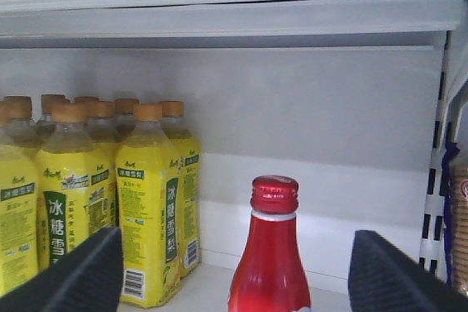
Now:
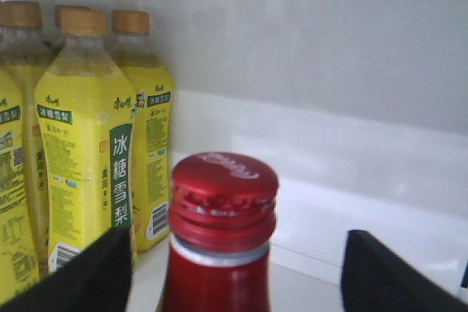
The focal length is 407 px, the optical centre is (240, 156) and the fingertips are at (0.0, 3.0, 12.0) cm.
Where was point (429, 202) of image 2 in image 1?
[388, 220]
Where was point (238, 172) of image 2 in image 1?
[281, 180]
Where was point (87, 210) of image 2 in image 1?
[150, 240]
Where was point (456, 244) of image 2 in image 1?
[410, 249]
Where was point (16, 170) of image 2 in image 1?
[104, 213]
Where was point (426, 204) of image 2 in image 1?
[386, 221]
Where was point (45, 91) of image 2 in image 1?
[124, 158]
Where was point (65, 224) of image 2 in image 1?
[133, 253]
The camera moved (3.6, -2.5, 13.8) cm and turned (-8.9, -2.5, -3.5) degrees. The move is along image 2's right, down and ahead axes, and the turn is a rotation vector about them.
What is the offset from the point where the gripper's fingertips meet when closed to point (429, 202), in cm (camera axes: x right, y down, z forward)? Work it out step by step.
In image 1: (388, 220)
Lens distortion: small
With the camera's turn undone = (388, 220) rotated by (8.9, 2.5, 3.5) degrees = (404, 166)
Disparity in y = 166 − 202 = -36 px
Pixels from centre = 166 − 156 = 10 px
Depth = (focal length × move down − pixels from centre × move ahead) / disparity = (407 × (-2.5) − 10 × 13.8) / (-36) = (-1017.5 − 138) / (-36) = -1155.5 / (-36) = 32.1 cm
Right of the camera = (x − centre x) × depth / focal length = (429 − 240) × 32.1 / 407 = 14.9 cm
Down from the camera = (y − centre y) × depth / focal length = (202 − 156) × 32.1 / 407 = 3.6 cm
From the fingertips = (right, down, depth) − fingertips = (14.9, 3.6, 32.1) − (0.0, 3.0, 12.0) = (14.9, 0.6, 20.1) cm
Is that point where the fingertips would close? no
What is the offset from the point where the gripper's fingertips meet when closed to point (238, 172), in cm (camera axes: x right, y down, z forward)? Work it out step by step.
In image 1: (281, 180)
Lens distortion: small
With the camera's turn undone = (281, 180) rotated by (8.9, 2.5, 3.5) degrees = (300, 120)
Disparity in x = 300 − 238 = 62 px
Pixels from centre = 300 − 240 = 60 px
Depth = (focal length × move right − pixels from centre × move ahead) / disparity = (407 × 3.6 − 60 × 13.8) / 62 = (1465.2 − 828) / 62 = 637.2 / 62 = 10.3 cm
Right of the camera = (x − centre x) × depth / focal length = (238 − 240) × 10.3 / 407 = -0.1 cm
Down from the camera = (y − centre y) × depth / focal length = (172 − 156) × 10.3 / 407 = 0.4 cm
From the fingertips = (right, down, depth) − fingertips = (-0.1, 0.4, 10.3) − (0.0, 3.0, 12.0) = (-0.1, -2.6, -1.7) cm
Is that point where the fingertips would close? no
